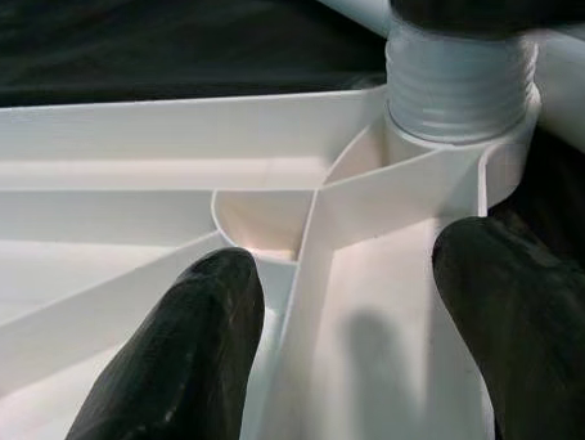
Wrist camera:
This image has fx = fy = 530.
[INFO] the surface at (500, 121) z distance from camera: 17cm.
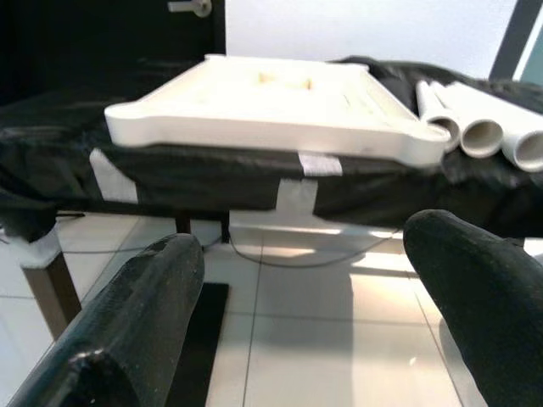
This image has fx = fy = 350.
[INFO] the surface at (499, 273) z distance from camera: 7cm.
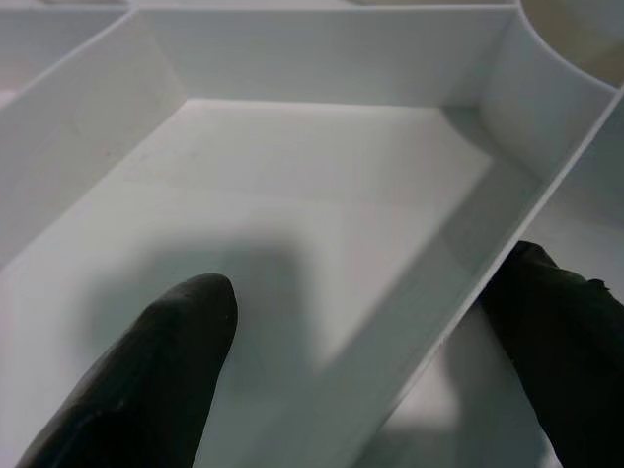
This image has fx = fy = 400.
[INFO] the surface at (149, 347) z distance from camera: 7cm.
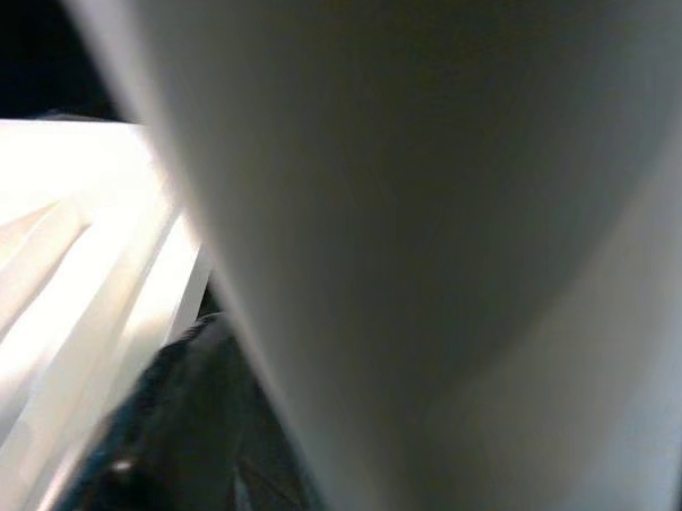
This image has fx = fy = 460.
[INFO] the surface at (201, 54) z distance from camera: 8cm.
